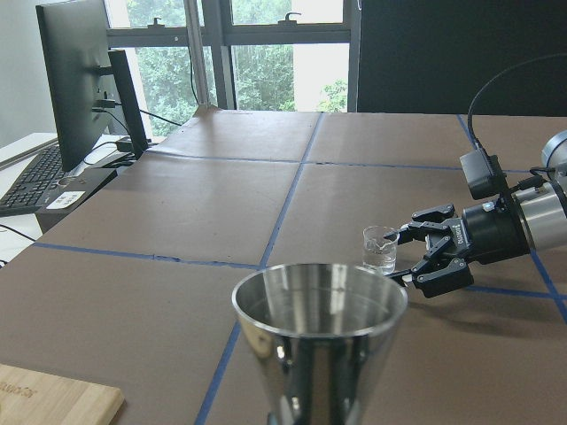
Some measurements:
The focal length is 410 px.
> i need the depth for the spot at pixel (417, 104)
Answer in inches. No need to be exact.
About 70 in
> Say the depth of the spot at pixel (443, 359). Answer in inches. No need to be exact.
About 18 in
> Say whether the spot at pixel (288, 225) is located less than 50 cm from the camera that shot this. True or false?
False
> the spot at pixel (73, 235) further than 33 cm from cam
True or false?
True
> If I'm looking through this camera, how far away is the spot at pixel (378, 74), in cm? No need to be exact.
About 175 cm
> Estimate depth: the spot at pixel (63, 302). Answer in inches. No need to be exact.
About 22 in
